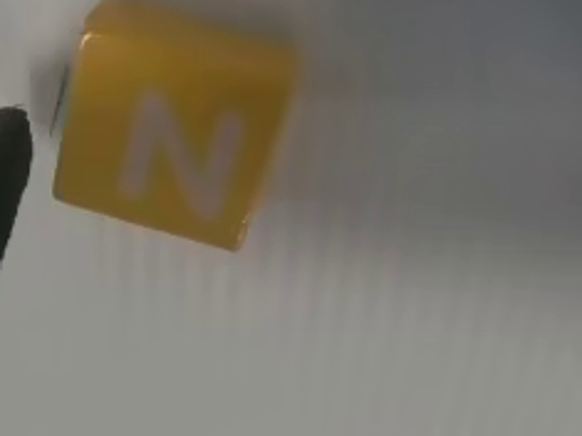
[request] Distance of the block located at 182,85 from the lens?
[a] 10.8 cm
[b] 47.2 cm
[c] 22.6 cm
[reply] a
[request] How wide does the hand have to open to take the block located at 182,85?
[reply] 3.0 cm
